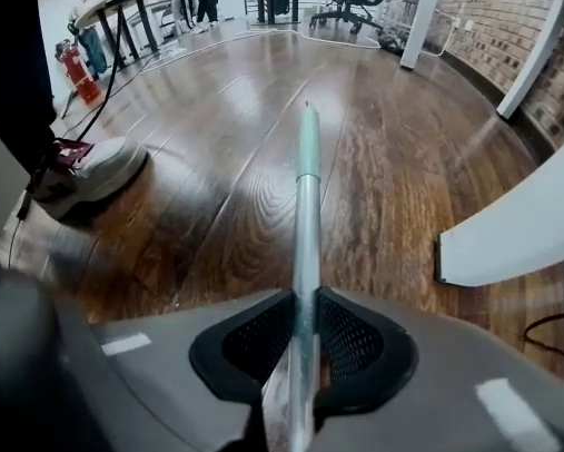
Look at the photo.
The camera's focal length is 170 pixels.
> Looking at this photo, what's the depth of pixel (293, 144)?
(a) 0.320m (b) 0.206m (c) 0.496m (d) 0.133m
b
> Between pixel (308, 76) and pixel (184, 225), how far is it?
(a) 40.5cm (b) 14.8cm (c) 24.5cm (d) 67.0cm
a
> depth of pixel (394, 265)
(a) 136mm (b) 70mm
a
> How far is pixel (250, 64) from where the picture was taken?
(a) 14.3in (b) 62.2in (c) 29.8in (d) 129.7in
a
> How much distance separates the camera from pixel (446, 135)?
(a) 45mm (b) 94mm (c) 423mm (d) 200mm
d
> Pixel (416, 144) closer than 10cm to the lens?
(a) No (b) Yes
a
